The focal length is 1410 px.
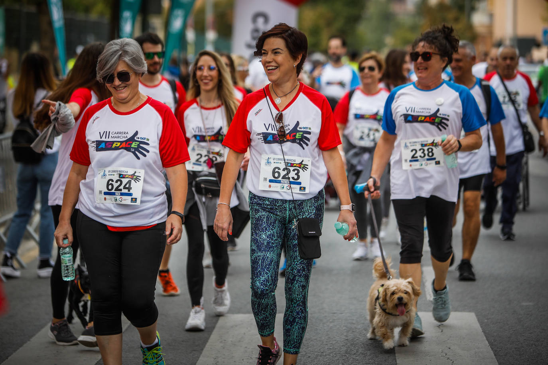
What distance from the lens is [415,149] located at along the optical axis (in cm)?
1027

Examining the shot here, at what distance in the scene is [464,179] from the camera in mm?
13789

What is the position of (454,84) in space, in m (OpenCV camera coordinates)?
(1.35, -0.73, 10.46)

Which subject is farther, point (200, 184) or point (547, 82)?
point (547, 82)

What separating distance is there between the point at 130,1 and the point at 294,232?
51.7ft

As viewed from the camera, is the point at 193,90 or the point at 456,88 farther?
the point at 193,90

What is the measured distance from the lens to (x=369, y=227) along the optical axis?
57.2ft

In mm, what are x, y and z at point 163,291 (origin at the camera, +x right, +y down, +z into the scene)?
(-1046, 1027, 13289)

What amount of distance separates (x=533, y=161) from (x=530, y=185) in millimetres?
6865

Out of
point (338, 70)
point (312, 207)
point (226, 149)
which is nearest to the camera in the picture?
point (312, 207)

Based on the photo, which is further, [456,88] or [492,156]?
[492,156]

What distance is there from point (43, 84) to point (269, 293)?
6.43m

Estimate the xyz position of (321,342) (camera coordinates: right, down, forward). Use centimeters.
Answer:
(35, 119, 1040)

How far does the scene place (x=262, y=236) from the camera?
27.6ft

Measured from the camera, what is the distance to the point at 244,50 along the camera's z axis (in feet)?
100.0

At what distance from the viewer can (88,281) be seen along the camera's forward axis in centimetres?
1031

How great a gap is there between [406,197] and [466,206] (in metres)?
3.44

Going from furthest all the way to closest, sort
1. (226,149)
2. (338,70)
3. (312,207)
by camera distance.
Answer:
(338,70)
(226,149)
(312,207)

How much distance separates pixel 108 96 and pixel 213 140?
1.48m

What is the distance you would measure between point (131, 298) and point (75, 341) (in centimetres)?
277

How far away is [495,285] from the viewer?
44.2 ft

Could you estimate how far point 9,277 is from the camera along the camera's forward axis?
1476cm

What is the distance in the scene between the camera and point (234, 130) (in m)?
8.65
